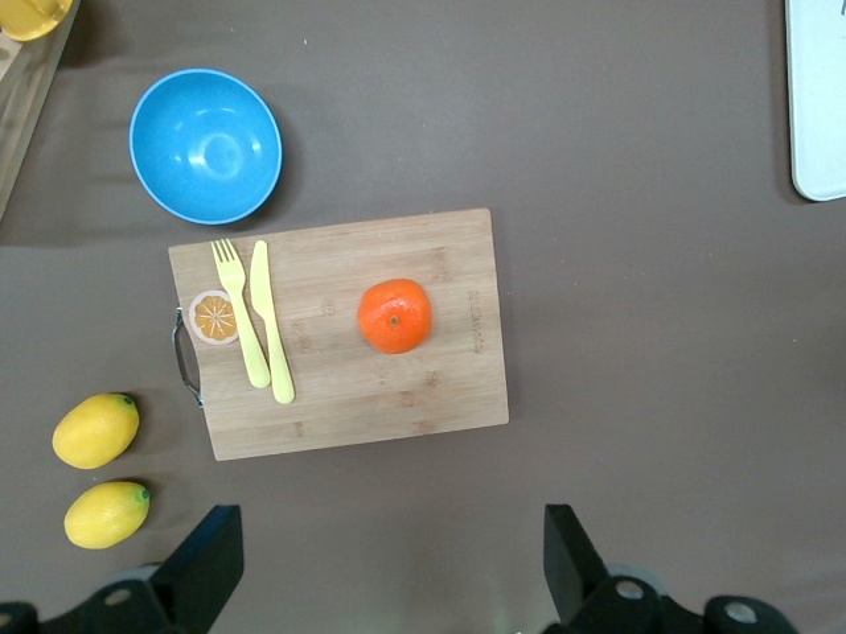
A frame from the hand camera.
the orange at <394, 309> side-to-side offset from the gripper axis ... Left 2.1 cm.
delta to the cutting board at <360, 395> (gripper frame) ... Left 6.3 cm, down 5.1 cm, forward 38.8 cm.
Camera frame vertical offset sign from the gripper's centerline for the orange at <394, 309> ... Up.
